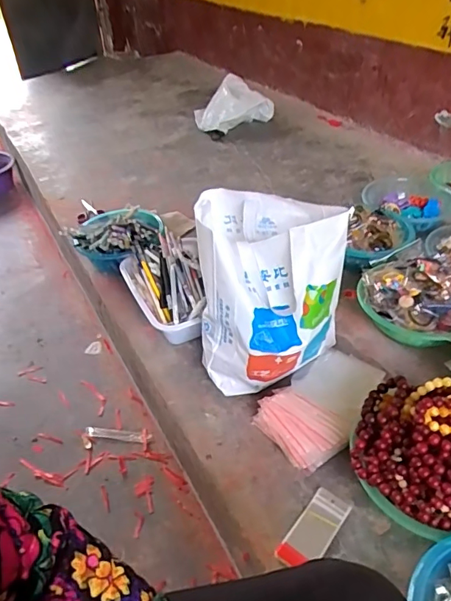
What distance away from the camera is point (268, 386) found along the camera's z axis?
0.846 meters

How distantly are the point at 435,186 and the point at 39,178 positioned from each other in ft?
4.481

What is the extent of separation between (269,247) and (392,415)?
0.314 m

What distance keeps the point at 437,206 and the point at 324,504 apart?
868 mm

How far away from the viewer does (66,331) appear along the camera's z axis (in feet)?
4.383

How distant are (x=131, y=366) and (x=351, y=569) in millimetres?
701

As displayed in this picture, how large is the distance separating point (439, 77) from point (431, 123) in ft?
0.465

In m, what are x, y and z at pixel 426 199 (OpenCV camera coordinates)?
(0.534, -0.268, 1.247)

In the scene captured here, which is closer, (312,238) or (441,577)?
(441,577)

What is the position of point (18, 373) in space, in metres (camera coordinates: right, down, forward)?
(-0.539, 0.190, 1.222)

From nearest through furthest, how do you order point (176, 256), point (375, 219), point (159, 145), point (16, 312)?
1. point (176, 256)
2. point (375, 219)
3. point (16, 312)
4. point (159, 145)

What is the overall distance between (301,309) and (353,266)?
394mm

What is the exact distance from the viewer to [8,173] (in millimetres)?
2148

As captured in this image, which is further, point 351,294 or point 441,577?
point 351,294

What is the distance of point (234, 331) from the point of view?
2.547 ft

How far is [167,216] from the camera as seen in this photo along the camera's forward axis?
4.601 ft

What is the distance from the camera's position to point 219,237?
702mm

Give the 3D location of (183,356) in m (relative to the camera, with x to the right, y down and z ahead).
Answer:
(-0.086, 0.114, 0.961)

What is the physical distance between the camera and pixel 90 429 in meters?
1.053

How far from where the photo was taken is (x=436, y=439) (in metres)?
0.603

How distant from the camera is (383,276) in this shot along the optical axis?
3.025ft

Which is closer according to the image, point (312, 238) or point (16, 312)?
point (312, 238)

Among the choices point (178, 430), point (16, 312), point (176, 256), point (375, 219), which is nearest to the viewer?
point (178, 430)
